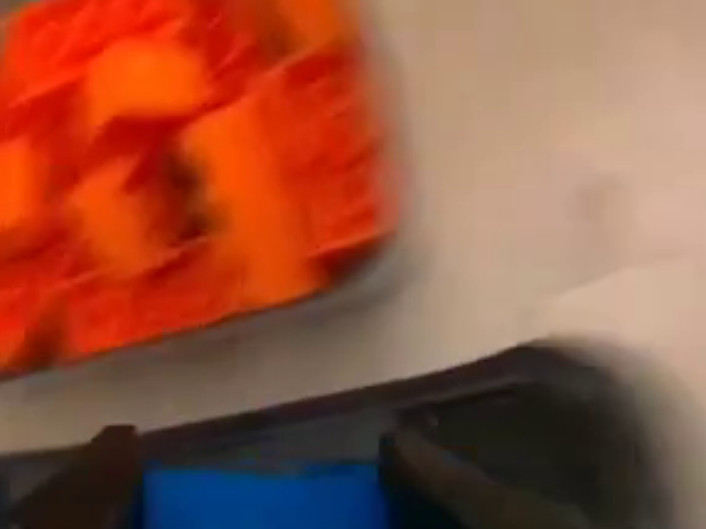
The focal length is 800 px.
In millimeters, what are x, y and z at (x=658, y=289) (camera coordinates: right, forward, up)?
(88, 255, -8)

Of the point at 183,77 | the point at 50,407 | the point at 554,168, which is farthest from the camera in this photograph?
the point at 50,407

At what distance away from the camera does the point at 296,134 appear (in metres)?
0.257

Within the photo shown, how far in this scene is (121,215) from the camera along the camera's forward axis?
0.242 m

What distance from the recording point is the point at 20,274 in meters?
0.272

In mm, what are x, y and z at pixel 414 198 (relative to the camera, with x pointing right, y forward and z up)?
(19, 276, 22)

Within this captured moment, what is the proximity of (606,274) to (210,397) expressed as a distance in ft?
0.446

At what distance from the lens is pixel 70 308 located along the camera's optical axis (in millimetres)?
266

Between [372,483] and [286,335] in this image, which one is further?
[286,335]

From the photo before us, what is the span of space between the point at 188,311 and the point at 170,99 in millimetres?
66

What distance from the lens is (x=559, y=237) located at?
263 millimetres

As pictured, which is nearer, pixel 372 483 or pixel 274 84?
pixel 372 483

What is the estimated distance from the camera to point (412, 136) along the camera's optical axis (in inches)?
10.96

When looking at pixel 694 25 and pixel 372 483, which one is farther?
pixel 694 25

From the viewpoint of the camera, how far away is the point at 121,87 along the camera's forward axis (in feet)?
0.772

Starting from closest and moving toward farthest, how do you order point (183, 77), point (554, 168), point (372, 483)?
point (372, 483)
point (183, 77)
point (554, 168)

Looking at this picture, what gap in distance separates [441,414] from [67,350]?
12.9 centimetres

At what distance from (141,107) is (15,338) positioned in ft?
0.324

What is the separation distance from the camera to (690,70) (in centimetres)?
26.1

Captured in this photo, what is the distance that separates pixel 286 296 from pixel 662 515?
126mm

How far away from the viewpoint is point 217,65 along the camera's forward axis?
0.841 feet

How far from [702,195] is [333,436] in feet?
0.425

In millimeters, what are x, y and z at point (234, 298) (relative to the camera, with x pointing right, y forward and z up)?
(-37, 248, -11)
